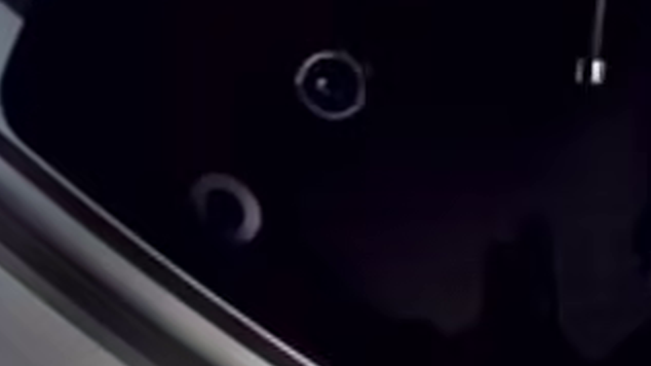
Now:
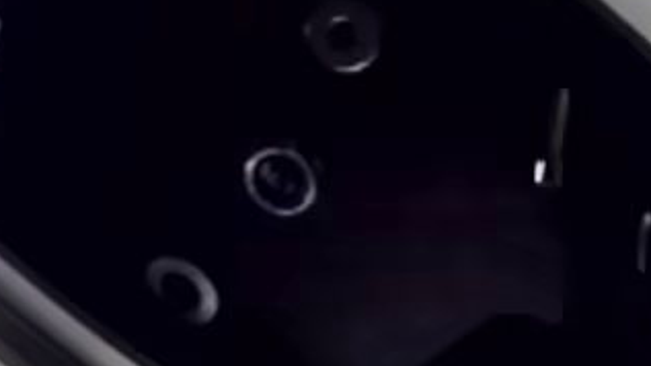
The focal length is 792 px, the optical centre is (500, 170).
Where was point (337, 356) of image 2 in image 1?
[379, 271]
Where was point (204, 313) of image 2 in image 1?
[247, 231]
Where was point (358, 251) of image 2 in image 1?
[403, 160]
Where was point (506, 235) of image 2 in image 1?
[547, 139]
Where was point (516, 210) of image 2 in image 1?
[558, 111]
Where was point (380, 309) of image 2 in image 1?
[423, 219]
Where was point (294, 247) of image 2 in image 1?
[340, 158]
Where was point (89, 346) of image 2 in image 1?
[125, 278]
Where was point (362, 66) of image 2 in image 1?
out of view
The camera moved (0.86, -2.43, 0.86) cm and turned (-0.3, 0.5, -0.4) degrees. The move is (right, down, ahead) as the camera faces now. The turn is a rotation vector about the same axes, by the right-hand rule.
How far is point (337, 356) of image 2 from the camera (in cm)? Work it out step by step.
In image 1: (379, 271)
Lens distortion: too large to triangulate
Estimated depth ~ 21.1 cm
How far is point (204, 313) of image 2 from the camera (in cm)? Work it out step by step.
In image 1: (247, 231)
Lens distortion: too large to triangulate
Estimated depth ~ 20.8 cm
